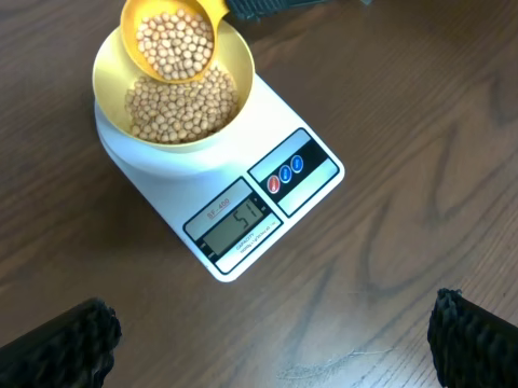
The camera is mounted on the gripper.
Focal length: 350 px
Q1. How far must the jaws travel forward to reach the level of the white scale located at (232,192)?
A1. The axial distance from the jaws to the white scale located at (232,192) is 20 cm.

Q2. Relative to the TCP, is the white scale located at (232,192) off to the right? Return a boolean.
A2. false

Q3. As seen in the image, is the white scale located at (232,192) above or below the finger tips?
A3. In the image, the white scale located at (232,192) is above the finger tips.

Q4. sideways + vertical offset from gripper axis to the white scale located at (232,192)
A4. The sideways and vertical offset from the gripper's axis to the white scale located at (232,192) is 4 cm to the left and 6 cm down.

